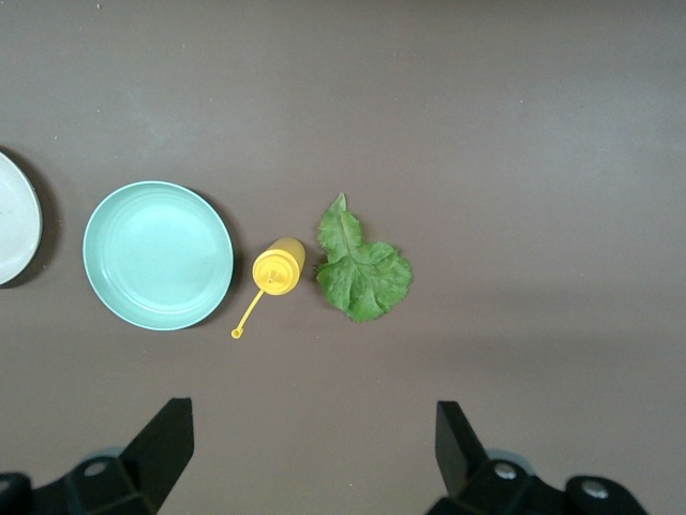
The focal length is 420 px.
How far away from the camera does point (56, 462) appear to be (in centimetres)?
62.0

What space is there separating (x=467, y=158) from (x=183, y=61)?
383 millimetres

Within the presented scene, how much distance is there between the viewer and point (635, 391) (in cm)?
58.2

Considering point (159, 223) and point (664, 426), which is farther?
point (664, 426)

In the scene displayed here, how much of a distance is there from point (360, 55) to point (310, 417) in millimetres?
497

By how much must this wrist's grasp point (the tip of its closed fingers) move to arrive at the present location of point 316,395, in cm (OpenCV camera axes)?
(-3.1, 13.5, 43.0)

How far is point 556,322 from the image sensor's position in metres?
0.568

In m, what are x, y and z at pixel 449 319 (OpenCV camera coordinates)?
(0.143, 0.082, 0.571)

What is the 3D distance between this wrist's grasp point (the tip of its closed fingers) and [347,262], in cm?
38.8

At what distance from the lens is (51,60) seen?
0.527 m

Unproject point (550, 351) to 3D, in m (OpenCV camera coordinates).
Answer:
(0.286, 0.128, 0.575)

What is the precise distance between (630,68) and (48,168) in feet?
2.502

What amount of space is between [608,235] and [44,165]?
75.7cm

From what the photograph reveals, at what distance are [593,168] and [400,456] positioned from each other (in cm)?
47.8

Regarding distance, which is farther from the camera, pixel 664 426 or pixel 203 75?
pixel 664 426

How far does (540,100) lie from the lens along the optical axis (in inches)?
20.52

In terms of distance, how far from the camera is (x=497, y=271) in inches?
21.99

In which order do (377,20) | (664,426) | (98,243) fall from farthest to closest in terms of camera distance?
(664,426)
(98,243)
(377,20)

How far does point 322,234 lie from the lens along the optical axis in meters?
0.547

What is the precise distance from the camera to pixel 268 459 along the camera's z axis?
2.009 feet

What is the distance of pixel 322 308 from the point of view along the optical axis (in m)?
0.573

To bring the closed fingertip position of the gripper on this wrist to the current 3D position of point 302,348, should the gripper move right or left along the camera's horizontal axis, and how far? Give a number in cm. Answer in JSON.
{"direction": "left", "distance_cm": 4.9}

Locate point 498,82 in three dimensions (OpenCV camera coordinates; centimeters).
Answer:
(19.3, -22.3, 51.9)

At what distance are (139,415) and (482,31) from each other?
703 mm

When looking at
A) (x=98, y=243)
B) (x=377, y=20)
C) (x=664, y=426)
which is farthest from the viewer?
(x=664, y=426)

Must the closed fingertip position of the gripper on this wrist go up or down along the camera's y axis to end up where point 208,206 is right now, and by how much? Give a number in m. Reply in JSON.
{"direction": "up", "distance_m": 0.127}

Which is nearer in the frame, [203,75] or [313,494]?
[203,75]
